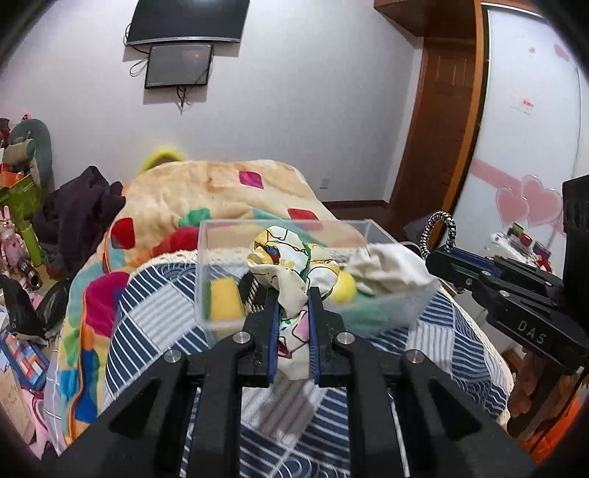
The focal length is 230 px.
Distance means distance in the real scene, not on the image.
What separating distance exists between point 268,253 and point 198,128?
1429mm

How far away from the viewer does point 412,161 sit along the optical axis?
1.929m

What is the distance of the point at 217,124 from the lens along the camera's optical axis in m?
1.267

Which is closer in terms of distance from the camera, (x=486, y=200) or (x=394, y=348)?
(x=394, y=348)

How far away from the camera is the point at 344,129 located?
169.9 centimetres

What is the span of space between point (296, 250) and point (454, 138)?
208.0 cm

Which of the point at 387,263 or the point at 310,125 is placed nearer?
the point at 387,263

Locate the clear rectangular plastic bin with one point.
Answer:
(210,272)

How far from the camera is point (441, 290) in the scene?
0.324 m

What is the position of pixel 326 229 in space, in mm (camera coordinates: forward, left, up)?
(333, -46, 12)

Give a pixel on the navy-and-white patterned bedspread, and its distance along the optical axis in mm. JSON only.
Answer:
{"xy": [158, 313], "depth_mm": 209}

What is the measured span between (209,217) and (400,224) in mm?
2023

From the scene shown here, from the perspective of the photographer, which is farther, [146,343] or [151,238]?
[151,238]

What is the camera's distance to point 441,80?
54.07 inches

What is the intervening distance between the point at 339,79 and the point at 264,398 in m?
1.892

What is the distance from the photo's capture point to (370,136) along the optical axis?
6.077 ft

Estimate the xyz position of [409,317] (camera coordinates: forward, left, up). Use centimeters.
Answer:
(24.0, -14.0, -9.7)

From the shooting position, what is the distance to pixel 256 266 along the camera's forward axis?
127mm

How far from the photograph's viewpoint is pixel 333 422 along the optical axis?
14.6cm
